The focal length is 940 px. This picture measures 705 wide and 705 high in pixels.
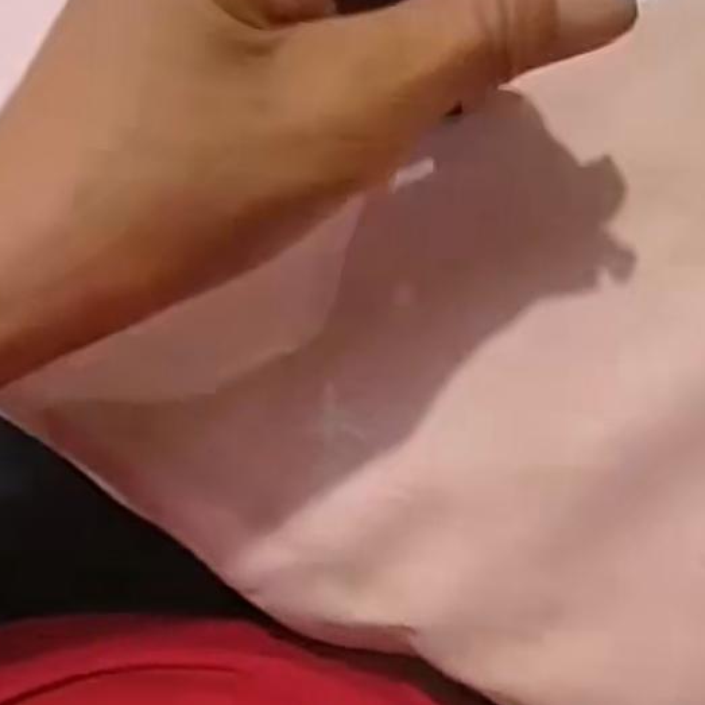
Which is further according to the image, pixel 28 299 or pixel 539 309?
pixel 539 309

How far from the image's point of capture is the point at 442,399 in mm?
239

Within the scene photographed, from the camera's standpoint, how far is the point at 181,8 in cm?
14.3

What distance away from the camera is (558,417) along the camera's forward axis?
237 millimetres

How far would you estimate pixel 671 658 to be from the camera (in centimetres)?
23.5

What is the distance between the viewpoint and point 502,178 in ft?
0.778

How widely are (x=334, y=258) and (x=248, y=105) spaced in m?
0.093

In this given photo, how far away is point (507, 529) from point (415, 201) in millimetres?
84

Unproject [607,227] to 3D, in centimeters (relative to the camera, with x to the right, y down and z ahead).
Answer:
(6.6, -3.2, 23.6)

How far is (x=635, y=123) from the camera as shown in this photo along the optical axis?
235mm

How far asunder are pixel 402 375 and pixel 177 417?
0.186 feet

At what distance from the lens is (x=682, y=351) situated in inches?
9.24

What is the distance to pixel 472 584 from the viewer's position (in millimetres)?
238

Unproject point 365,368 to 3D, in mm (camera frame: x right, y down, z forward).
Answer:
(4, 4, 240)

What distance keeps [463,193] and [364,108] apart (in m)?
0.088

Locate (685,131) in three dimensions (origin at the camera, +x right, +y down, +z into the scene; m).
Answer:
(0.088, -0.058, 0.235)

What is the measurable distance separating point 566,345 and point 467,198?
45 mm

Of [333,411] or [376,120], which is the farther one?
[333,411]

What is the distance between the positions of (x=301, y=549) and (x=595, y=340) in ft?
0.291

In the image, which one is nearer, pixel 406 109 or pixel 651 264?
pixel 406 109

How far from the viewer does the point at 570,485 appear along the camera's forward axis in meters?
0.237
